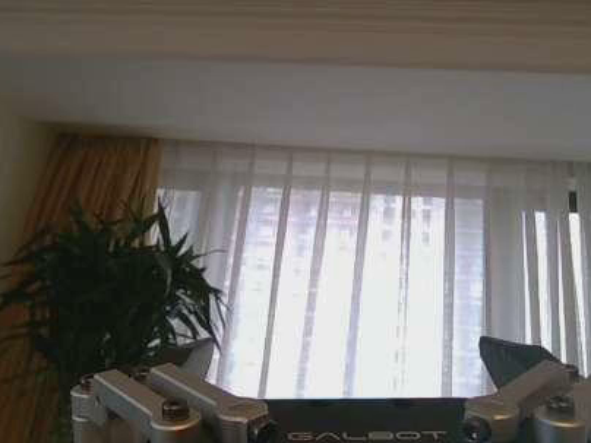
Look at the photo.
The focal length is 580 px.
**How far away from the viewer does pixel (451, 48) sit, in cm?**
189.8 centimeters.

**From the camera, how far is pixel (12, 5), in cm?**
214.1 centimeters.

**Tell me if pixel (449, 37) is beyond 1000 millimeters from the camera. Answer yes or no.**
Yes.

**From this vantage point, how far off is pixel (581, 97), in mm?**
1970 millimeters.

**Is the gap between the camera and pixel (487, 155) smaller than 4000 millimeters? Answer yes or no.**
Yes.

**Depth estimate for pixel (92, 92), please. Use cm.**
234.1 centimeters.

